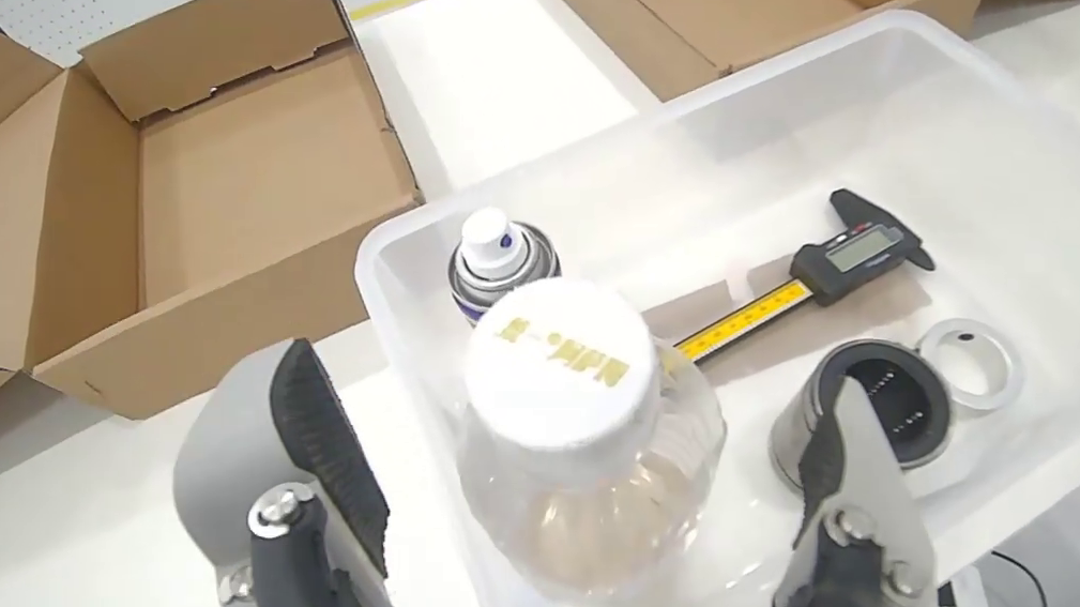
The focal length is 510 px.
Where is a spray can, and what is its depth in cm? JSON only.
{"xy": [500, 252], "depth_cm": 18.0}
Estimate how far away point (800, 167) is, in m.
0.31
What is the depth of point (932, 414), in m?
0.18
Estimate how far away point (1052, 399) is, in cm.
25.1
